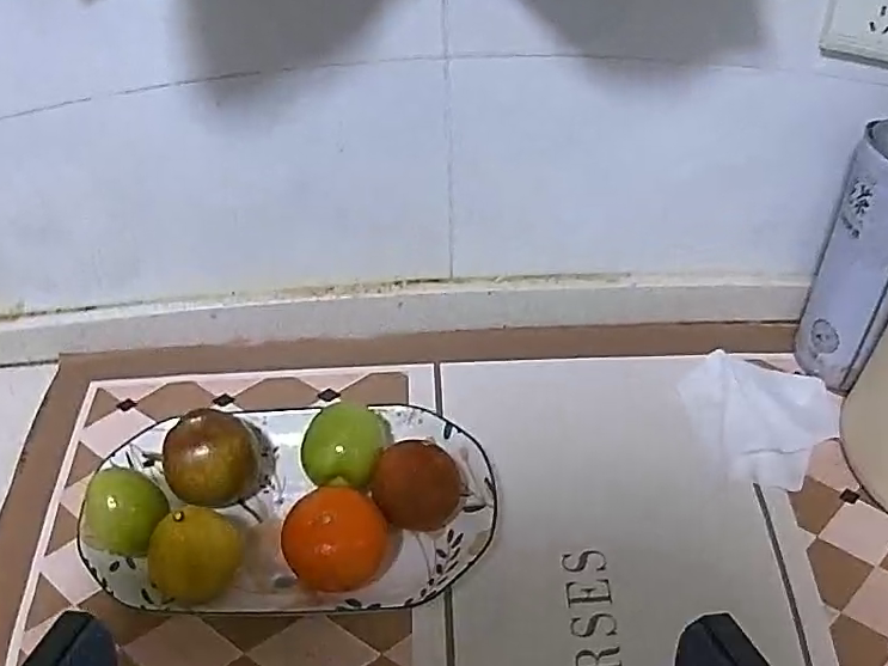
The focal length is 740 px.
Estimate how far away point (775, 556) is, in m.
0.444
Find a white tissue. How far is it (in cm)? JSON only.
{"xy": [759, 420], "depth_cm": 50.7}
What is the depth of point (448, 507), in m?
0.448
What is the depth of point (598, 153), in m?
0.489
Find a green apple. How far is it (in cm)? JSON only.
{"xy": [348, 437], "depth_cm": 46.7}
